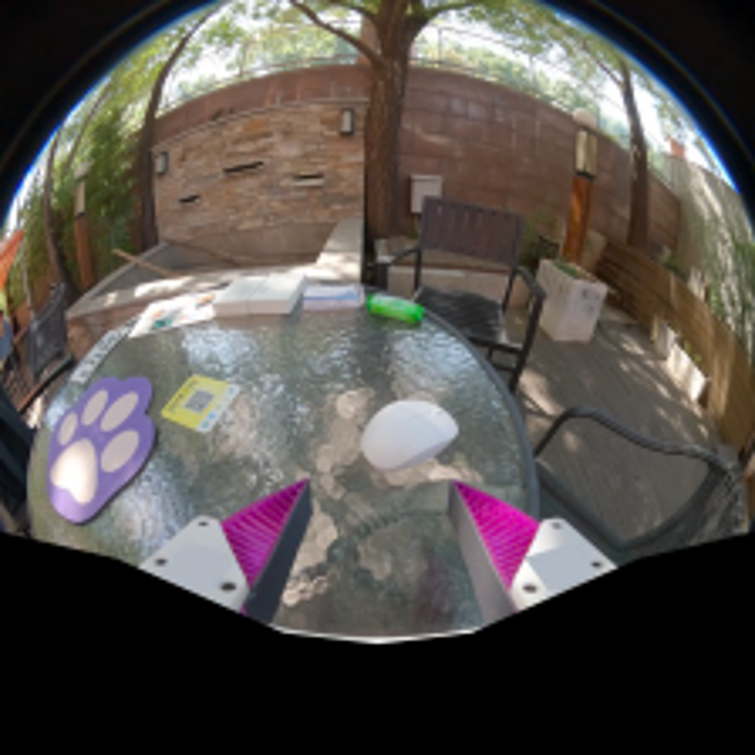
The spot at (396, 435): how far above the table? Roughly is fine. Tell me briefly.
Its height is 0.03m.
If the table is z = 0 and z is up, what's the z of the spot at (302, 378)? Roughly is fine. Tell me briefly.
Its height is 0.00m.
